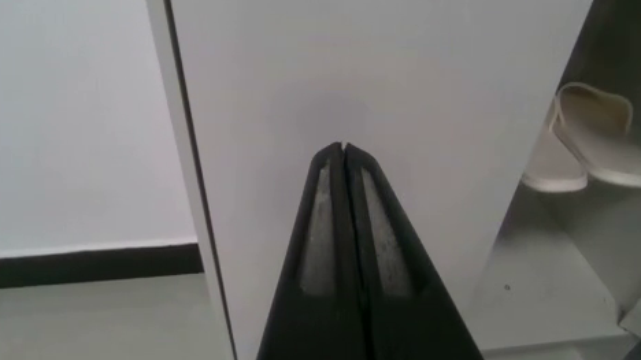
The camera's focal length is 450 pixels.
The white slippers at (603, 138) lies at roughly 0.48 metres from the camera.
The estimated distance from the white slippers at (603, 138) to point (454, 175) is 0.25 metres.
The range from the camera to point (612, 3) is 0.57 metres.
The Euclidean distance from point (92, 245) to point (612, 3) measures 0.82 metres.
